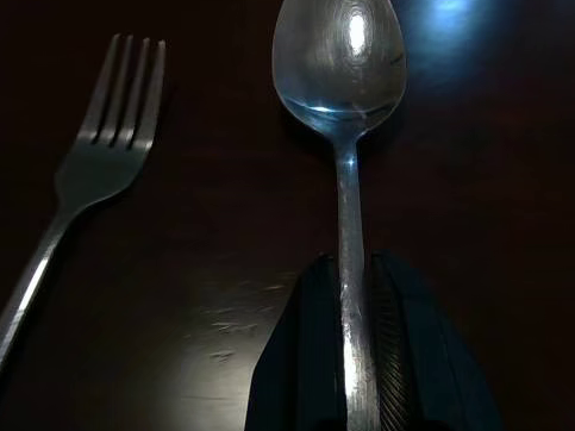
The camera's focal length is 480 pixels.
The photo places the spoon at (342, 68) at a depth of 0.13 meters.
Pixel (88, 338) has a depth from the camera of 0.11 meters.
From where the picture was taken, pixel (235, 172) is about 0.14 meters away.
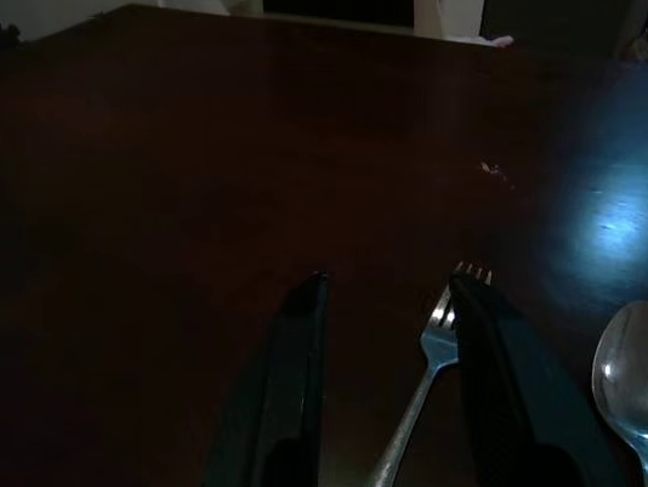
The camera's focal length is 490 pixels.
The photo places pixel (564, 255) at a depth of 0.29 meters.
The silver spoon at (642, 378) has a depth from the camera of 0.22 meters.
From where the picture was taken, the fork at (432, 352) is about 0.24 meters away.
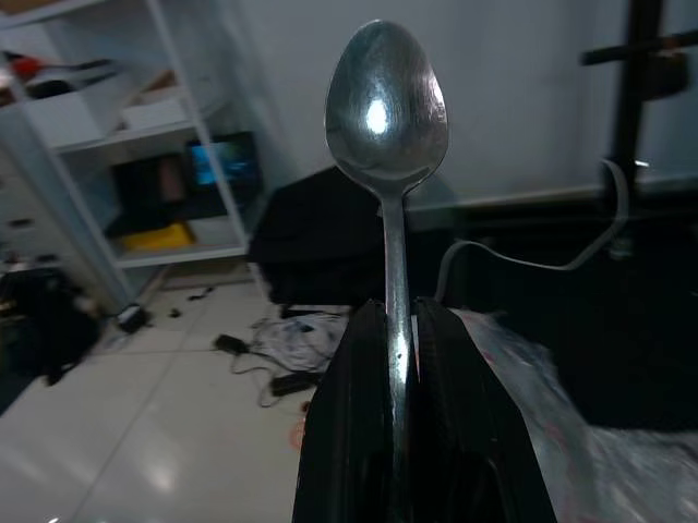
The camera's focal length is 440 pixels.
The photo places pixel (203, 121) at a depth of 1.12 meters.
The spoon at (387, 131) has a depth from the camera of 0.13 meters.
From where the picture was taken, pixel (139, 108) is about 1.14 meters away.
